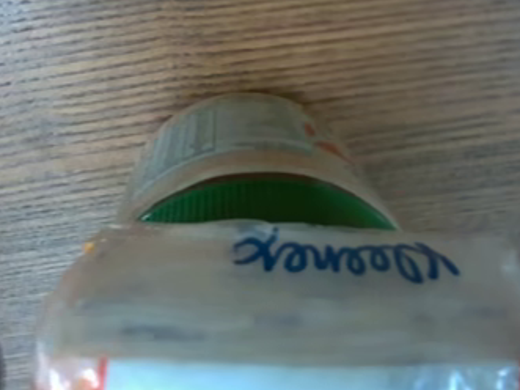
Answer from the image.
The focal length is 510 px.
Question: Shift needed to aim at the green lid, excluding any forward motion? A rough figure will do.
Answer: Right by 0 cm and up by 3 cm.

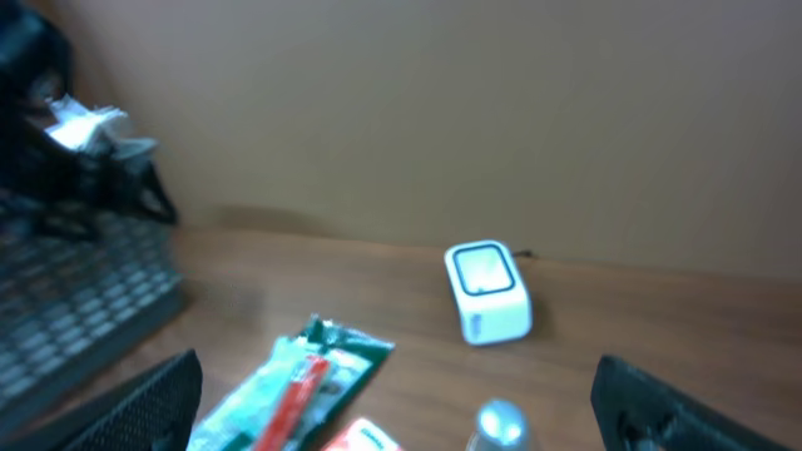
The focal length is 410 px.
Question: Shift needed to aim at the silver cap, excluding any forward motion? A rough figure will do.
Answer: Right by 7 cm and down by 15 cm.

